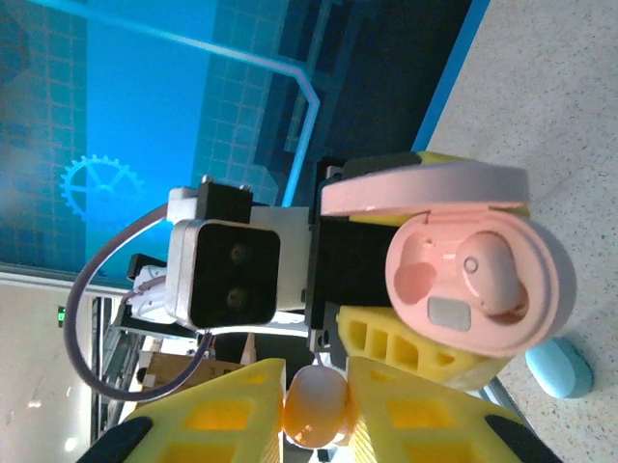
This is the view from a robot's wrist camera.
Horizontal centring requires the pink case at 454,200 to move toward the left.
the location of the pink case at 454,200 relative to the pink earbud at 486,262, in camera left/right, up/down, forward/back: 1.5 cm to the left, 1.4 cm up and 1.7 cm back
